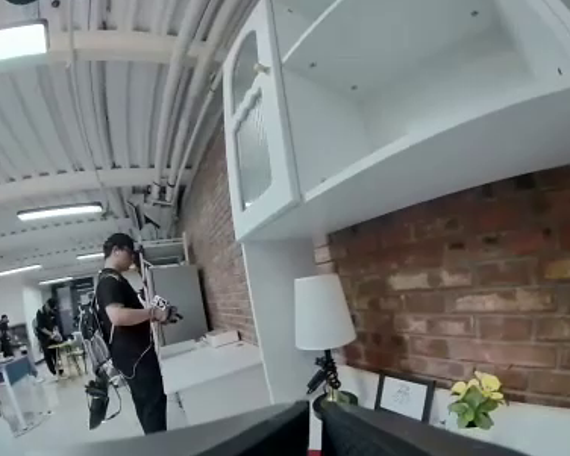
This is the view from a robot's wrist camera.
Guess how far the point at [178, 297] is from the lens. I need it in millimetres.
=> around 2491 mm
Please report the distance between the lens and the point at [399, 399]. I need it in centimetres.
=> around 40.3 cm
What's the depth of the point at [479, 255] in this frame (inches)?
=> around 15.1 in
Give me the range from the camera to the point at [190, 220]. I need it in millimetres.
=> around 3268 mm
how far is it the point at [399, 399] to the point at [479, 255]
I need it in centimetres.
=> around 39.0 cm
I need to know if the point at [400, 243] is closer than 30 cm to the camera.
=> no
